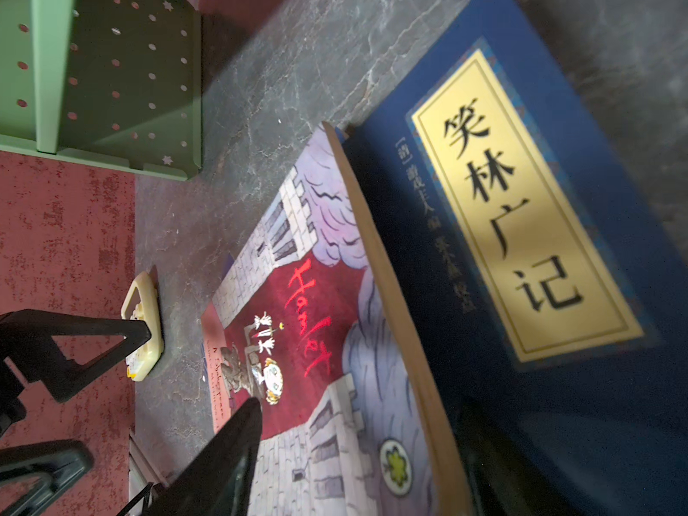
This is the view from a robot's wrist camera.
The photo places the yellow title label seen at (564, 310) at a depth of 8.1 centimetres.
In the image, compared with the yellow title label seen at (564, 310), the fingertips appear lower.
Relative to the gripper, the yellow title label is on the right.
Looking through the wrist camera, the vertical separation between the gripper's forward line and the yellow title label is 3.8 centimetres up.
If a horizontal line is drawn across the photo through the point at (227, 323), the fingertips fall below it.
